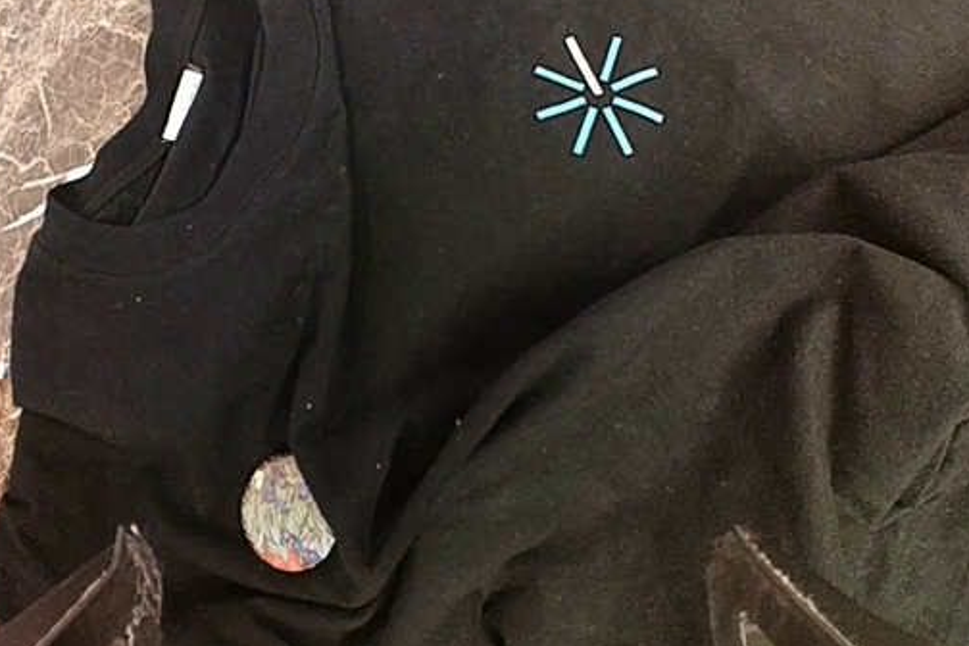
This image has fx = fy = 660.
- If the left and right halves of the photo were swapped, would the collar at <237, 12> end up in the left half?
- No
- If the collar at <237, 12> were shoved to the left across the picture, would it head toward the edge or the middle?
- The edge
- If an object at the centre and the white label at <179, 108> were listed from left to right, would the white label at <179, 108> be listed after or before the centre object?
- Before
